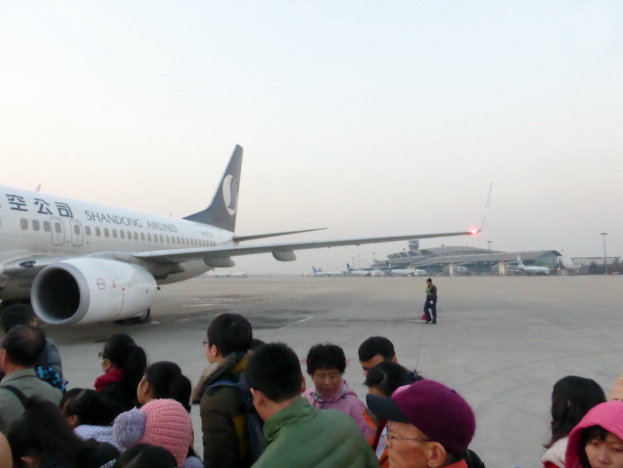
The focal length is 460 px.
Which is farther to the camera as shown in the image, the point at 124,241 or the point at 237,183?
the point at 237,183

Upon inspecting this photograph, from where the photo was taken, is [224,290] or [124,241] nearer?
[124,241]

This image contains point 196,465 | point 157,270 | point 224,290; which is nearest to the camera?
point 196,465

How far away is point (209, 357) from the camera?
2375 mm

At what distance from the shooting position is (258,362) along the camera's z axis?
1748 millimetres

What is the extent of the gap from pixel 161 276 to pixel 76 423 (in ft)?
33.3

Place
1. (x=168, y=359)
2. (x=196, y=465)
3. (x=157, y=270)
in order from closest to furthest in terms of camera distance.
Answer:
(x=196, y=465), (x=168, y=359), (x=157, y=270)

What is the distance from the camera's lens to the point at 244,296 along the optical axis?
2221 centimetres

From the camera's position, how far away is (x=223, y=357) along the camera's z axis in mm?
2360

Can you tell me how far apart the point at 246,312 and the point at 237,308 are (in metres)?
1.12

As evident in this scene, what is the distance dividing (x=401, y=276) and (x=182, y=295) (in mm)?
55388

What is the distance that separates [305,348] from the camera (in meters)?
7.62

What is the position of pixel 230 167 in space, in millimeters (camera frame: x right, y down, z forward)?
(-3305, -2727, 18997)

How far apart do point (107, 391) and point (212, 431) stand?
1149mm

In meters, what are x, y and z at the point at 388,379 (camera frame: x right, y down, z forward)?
(0.42, 0.79, 2.52)

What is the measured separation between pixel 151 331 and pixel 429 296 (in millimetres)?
6430

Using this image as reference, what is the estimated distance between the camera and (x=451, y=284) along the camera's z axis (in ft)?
119

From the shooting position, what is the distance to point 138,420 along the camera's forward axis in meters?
1.85

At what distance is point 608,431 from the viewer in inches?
61.7

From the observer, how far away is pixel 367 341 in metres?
3.47

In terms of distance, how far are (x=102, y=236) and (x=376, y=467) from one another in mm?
10739

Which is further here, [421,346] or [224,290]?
[224,290]

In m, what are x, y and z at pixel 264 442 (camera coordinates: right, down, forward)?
(-0.20, 0.87, 1.94)
